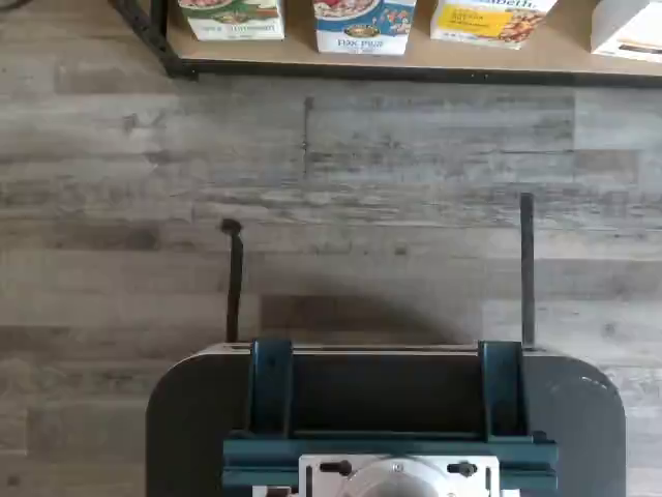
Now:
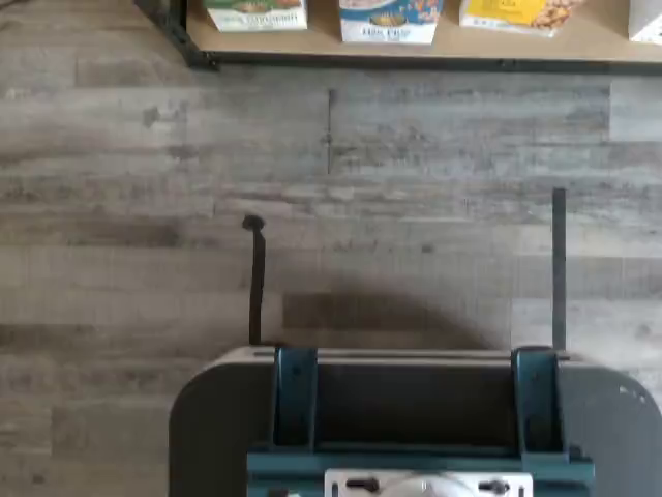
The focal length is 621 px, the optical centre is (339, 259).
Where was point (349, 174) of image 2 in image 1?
[325, 179]
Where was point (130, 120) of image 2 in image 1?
[111, 126]
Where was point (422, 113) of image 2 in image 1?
[395, 121]
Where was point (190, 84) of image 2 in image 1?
[170, 91]
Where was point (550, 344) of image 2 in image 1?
[520, 339]
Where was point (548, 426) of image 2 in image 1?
[513, 411]
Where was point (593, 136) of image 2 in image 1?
[559, 144]
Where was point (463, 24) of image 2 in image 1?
[434, 37]
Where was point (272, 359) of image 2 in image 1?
[248, 351]
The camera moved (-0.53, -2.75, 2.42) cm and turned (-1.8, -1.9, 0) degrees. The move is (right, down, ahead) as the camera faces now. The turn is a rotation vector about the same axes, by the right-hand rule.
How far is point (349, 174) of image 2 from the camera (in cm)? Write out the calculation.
Same point in image 1: (325, 179)
Lens distortion: small
Without the rotation = (325, 179) rotated by (1.8, 1.9, 0) degrees = (346, 159)
Disparity in y = 159 - 174 = -15 px
Pixels from centre = 159 - 259 = -100 px
Depth = (focal length * move down - pixels from centre * move ahead) / disparity = (621 * (-2.75) - (-100) * 2.42) / (-15) = (-1707.75 - (-242)) / (-15) = -1465.75 / (-15) = 97.7 cm
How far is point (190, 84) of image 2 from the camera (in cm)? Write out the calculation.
Same point in image 1: (170, 91)
Lens distortion: small
Without the rotation = (170, 91) rotated by (1.8, 1.9, 0) degrees = (191, 71)
Disparity in y = 71 - 84 = -13 px
Pixels from centre = 71 - 259 = -188 px
Depth = (focal length * move down - pixels from centre * move ahead) / disparity = (621 * (-2.75) - (-188) * 2.42) / (-13) = (-1707.75 - (-454.96)) / (-13) = -1252.79 / (-13) = 96.4 cm
